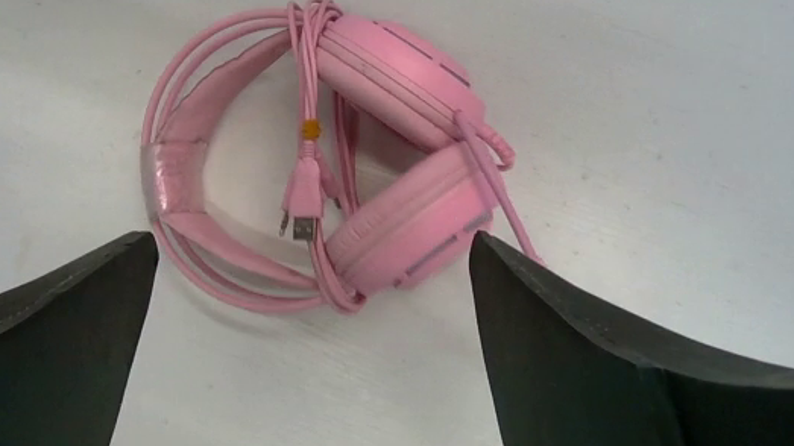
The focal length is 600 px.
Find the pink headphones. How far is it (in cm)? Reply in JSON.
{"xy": [404, 234], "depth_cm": 28.8}
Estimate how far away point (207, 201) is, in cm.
40.4
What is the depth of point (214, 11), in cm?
41.9
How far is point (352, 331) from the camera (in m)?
0.38
